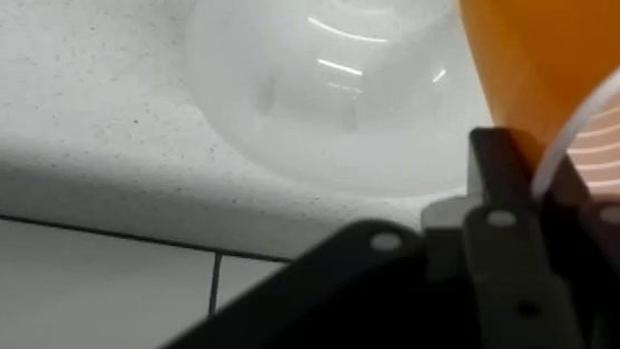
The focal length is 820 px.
Of point (323,97) and point (22,342), the lower depth value goes to point (323,97).
Point (493,347) appears at a camera distance of 0.094 m.
In the depth comparison of point (351,39) and point (5,327), the closer one is point (351,39).
